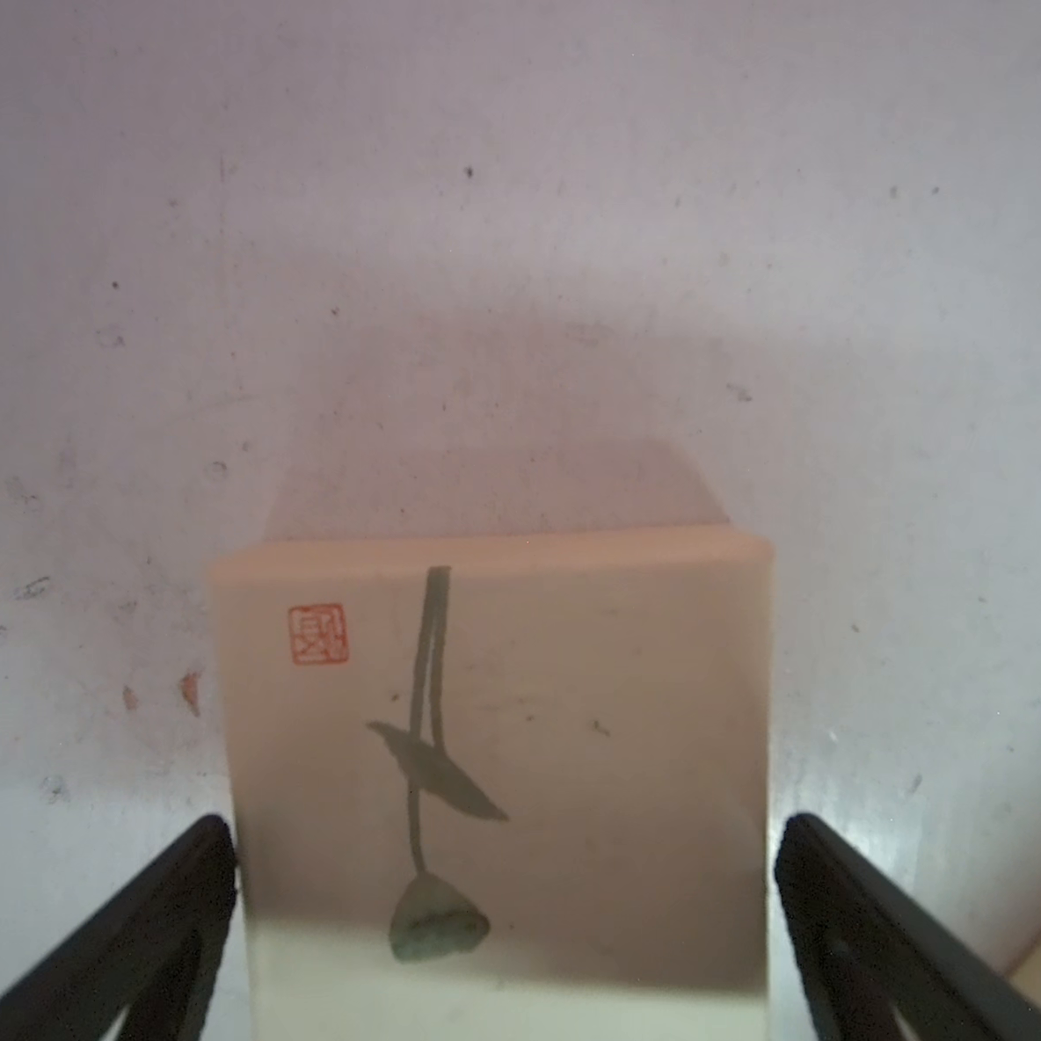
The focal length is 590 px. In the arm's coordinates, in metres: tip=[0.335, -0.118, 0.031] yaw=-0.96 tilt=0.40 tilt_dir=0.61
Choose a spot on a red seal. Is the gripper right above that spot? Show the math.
Red seal: at (319, 636)
Where the gripper would land: (504, 853)
Gap right in the picture ~ -0.028 m
Gap up in the picture ~ 0.035 m
Picture right, in the arm's axes = (cos(yaw), sin(yaw)) = (cos(-0.96), sin(-0.96)) = (0.574, -0.819)
Picture up, in the arm's axes = (-sin(yaw), cos(yaw)) = (0.819, 0.574)
Move = gap right * picture right + gap up * picture up = -0.028 * (0.574, -0.819) + 0.035 * (0.819, 0.574) = (0.013, 0.043) m
New position = tip + move = (0.335, -0.118) + (0.013, 0.043) = (0.348, -0.075) m
Distance to move = sqrt(0.013**2 + 0.043**2) = 0.045 m
Lined up (within 0.02 m)? 0.045 >= 0.02, so no
